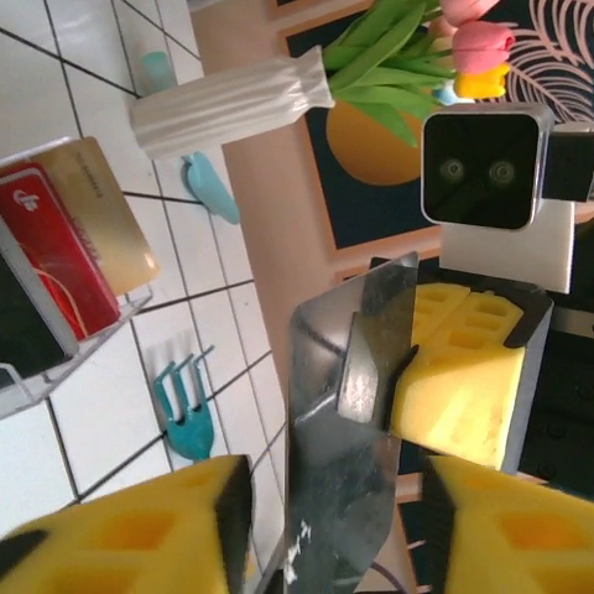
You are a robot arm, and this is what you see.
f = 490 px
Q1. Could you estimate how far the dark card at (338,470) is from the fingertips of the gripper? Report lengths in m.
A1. 0.009 m.

